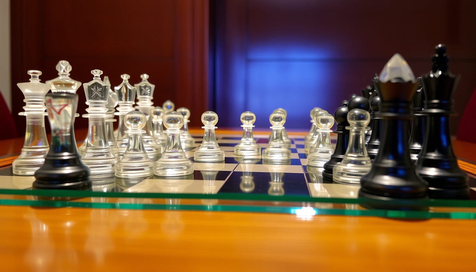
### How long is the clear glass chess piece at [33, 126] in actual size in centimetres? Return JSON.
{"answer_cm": 7}

